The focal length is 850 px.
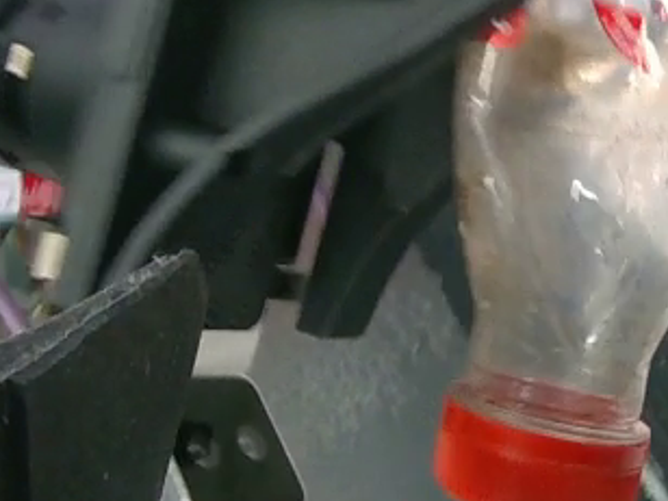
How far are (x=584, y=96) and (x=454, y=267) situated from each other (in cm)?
38.4

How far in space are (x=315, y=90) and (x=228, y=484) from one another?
4.19 inches

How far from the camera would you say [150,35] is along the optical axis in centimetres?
16.4

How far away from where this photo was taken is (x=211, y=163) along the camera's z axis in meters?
0.16

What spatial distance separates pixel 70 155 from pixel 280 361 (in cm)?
48.8

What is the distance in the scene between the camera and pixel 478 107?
153 mm

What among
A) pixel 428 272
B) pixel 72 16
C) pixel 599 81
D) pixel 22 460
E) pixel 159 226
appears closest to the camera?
pixel 22 460

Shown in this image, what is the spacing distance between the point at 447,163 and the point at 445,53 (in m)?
0.06

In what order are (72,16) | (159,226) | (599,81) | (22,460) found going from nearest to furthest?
(22,460) → (599,81) → (159,226) → (72,16)

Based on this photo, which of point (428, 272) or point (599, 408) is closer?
point (599, 408)

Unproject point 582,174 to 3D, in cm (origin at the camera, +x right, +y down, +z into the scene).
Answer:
(4.3, -1.3, 14.4)

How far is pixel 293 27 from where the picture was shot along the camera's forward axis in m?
0.17

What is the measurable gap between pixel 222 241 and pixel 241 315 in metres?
0.04

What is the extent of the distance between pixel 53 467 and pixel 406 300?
1.516ft

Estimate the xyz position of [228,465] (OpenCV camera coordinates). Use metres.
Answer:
(-0.024, 0.052, 0.221)

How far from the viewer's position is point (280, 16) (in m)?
0.17

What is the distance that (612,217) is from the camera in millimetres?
144

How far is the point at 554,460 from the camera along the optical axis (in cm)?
15.0

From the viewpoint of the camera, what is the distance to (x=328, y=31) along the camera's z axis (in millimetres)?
161

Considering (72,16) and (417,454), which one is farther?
(417,454)

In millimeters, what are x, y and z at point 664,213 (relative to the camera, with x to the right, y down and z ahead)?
(58, -6, 144)

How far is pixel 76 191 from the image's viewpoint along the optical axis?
16.9cm

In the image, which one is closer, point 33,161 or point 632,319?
point 632,319
